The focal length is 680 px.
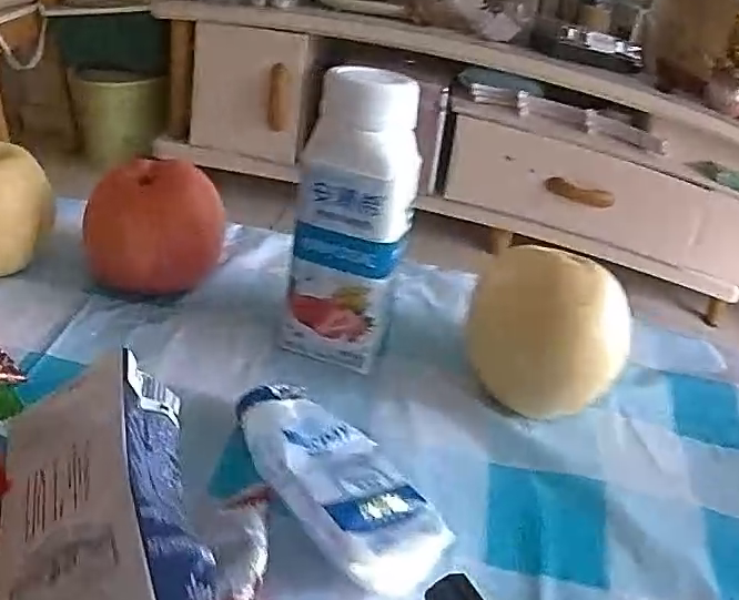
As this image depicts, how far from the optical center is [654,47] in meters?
1.398

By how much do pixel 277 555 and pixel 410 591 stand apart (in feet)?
0.164

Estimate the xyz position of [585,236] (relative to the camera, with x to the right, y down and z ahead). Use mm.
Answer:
(458, -140, 1377)

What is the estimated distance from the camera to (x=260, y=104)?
1372mm

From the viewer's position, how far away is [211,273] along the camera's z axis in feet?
1.227

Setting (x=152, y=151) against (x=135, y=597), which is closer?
(x=135, y=597)

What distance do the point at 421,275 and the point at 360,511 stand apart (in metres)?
0.213

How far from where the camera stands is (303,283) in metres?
0.311

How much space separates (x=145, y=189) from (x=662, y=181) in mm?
1221

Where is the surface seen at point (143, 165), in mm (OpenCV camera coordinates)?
(-116, -74, 343)

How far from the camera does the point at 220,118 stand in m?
1.400

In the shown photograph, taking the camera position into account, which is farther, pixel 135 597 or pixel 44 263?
pixel 44 263

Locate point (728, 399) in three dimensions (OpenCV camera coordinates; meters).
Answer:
(0.223, 0.049, 0.371)

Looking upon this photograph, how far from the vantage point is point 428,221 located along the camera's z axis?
1.525m

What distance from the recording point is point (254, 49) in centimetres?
131.6

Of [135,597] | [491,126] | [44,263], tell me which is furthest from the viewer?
[491,126]

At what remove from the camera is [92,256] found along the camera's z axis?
339 mm

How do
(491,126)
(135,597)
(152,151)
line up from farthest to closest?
(152,151) → (491,126) → (135,597)

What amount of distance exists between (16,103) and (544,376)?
5.812ft

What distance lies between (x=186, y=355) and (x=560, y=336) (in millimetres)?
174

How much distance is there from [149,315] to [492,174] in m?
1.103

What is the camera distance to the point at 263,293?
0.372 metres

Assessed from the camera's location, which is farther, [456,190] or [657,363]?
[456,190]
